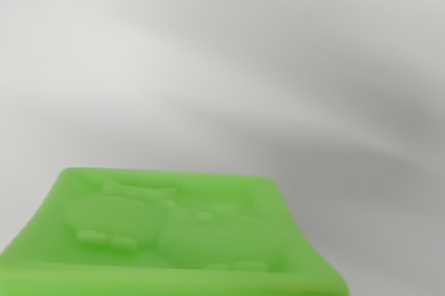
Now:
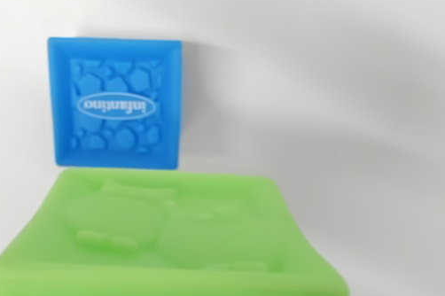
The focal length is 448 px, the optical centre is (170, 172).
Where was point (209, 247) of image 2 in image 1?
moved
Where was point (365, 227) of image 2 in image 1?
[260, 73]
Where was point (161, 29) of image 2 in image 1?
out of view
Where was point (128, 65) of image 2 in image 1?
out of view
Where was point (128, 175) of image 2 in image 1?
moved
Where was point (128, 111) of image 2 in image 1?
out of view
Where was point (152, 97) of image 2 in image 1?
out of view
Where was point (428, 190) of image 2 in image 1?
[325, 28]
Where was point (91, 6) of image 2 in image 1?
out of view
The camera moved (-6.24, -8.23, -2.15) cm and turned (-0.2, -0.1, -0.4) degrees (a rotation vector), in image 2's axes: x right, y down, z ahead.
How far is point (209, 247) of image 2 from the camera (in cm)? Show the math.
Same point in image 1: it moved, so can't triangulate
Estimated depth ~ 6.7 cm
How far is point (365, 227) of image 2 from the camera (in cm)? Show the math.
Same point in image 1: (260, 73)
Lens distortion: small
Without the rotation = (260, 73) rotated by (0.2, 0.1, 0.4) degrees = (262, 72)
Parallax in y = 72 - 227 = -155 px
Pixels from centre = 72 - 172 = -100 px
Depth = (focal length * move down - pixels from centre * move ahead) / parallax = (448 * (-8.23) - (-100) * (-2.15)) / (-155) = (-3687.04 - 215) / (-155) = -3902.04 / (-155) = 25.2 cm
